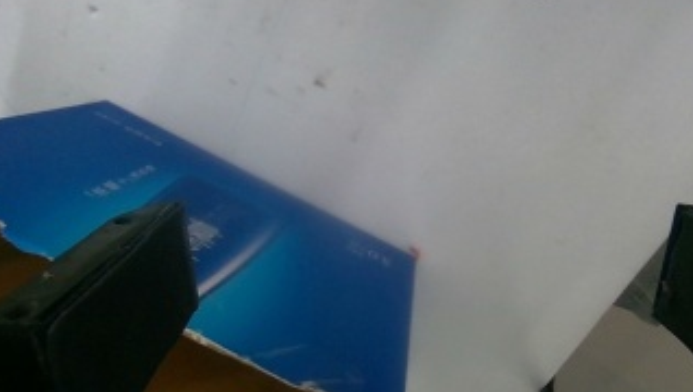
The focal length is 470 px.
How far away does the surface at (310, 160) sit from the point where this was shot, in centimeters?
About 33.0 centimeters
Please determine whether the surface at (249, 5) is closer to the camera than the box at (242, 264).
No
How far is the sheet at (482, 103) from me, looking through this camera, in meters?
About 0.299 meters
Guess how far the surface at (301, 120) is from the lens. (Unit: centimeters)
About 32.1 centimeters
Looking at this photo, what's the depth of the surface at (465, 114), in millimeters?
About 303 millimeters
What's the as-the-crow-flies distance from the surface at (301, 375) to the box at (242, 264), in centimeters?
About 6.9 centimeters
